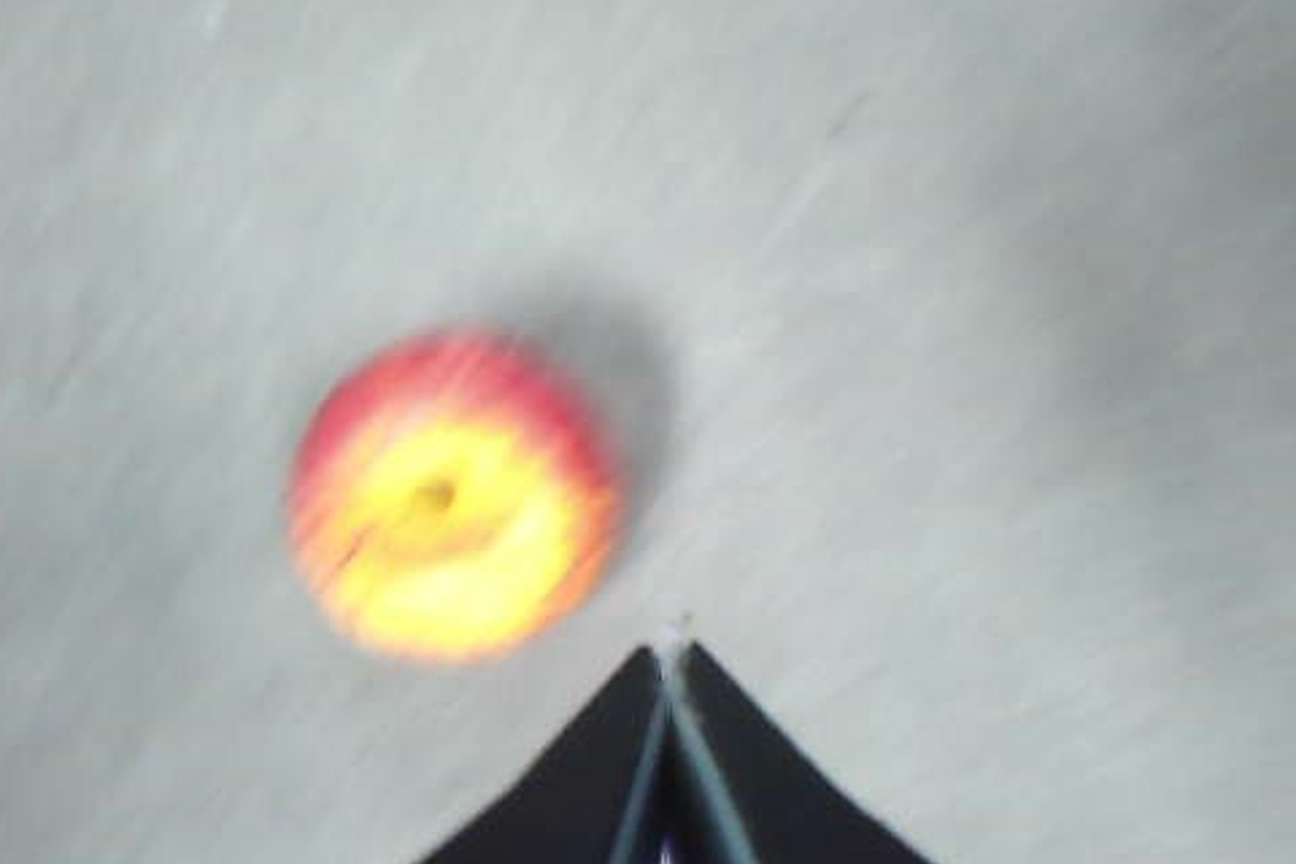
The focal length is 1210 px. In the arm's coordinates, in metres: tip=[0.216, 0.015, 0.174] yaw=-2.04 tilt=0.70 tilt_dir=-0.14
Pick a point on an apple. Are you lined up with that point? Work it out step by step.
Apple: at (452, 495)
Where the gripper would land if it went straight down: (855, 738)
Offset right in the image ≈ -0.080 m
Offset up in the image ≈ 0.050 m
Image right, in the arm's axes = (cos(yaw), sin(yaw)) = (cos(-2.04), sin(-2.04)) = (-0.452, -0.892)
Image up, in the arm's axes = (-sin(yaw), cos(yaw)) = (0.892, -0.452)
Move = offset right * image right + offset up * image up = -0.080 * (-0.452, -0.892) + 0.050 * (0.892, -0.452) = (0.081, 0.049) m
Goal = tip + move = (0.216, 0.015) + (0.081, 0.049) = (0.297, 0.064) m
Length of the move = sqrt(0.081^2 + 0.049^2) = 0.095 m
Lined up (within 0.02 m)? 0.095 >= 0.02, so no
